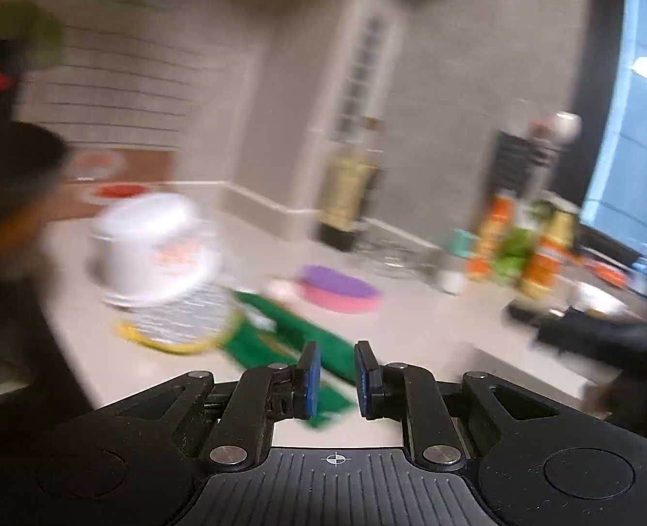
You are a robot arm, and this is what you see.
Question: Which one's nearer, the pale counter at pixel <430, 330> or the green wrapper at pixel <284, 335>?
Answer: That would be the green wrapper.

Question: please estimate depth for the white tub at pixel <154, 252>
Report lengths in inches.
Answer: Depth: 12.7 inches.

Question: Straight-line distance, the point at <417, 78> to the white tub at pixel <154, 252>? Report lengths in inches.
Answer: About 25.1 inches apart.

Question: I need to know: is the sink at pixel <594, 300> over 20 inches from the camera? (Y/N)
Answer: Y

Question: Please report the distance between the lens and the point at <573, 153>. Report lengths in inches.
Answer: Its depth is about 33.5 inches.

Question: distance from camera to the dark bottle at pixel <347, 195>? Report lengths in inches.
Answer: It's about 26.8 inches away.

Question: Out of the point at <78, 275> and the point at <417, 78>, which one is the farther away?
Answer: The point at <417, 78>.

